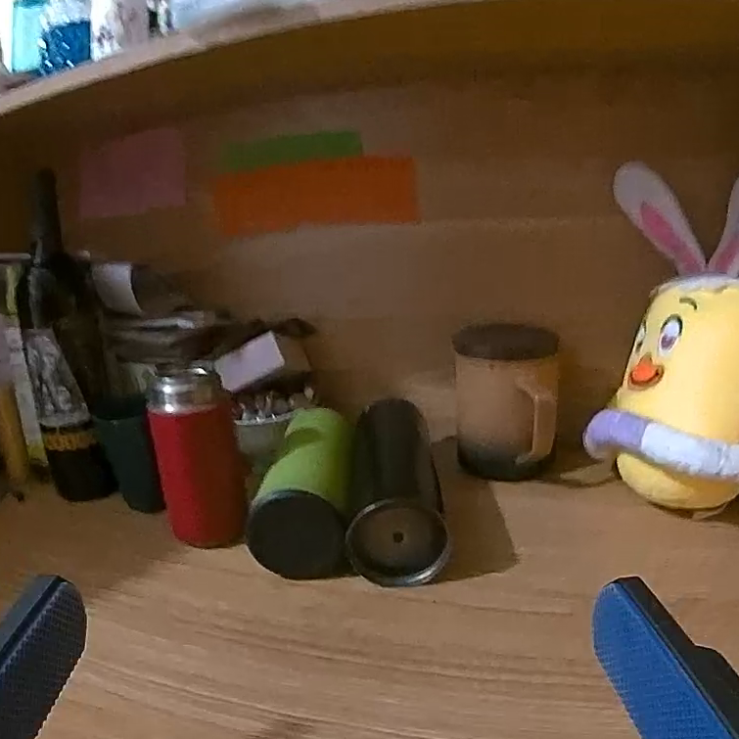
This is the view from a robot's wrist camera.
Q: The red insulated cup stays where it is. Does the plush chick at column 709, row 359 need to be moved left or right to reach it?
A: Left
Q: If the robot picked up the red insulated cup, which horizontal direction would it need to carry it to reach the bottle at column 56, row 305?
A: Left
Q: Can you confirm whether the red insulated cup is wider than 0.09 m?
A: No
